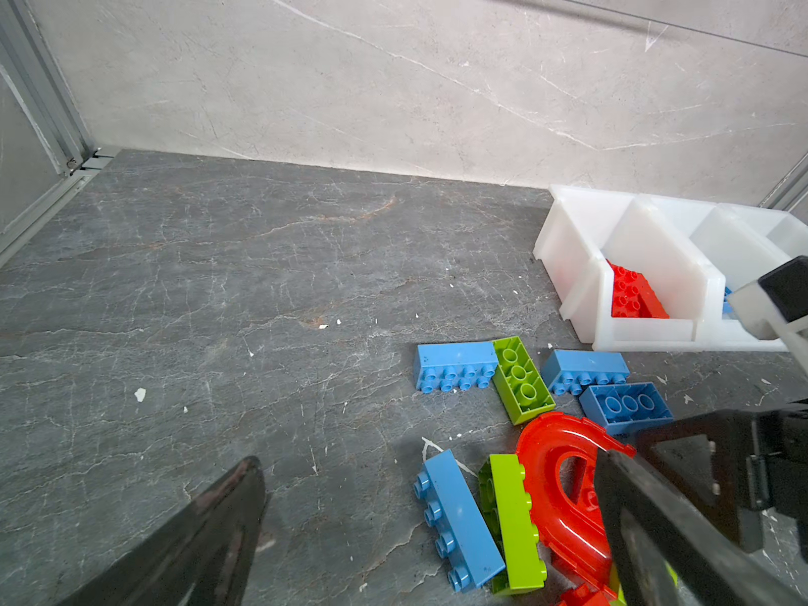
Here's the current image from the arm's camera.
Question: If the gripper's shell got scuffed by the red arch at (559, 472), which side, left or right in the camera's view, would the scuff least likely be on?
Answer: Left.

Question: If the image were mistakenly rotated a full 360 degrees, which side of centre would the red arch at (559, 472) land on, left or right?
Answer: Right.

